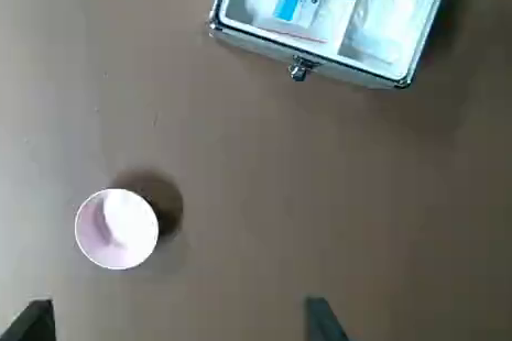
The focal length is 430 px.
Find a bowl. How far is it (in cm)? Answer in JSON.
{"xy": [117, 229], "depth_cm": 65.3}
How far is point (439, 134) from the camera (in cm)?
63.0
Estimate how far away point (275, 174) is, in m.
0.640
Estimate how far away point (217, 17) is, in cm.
49.6
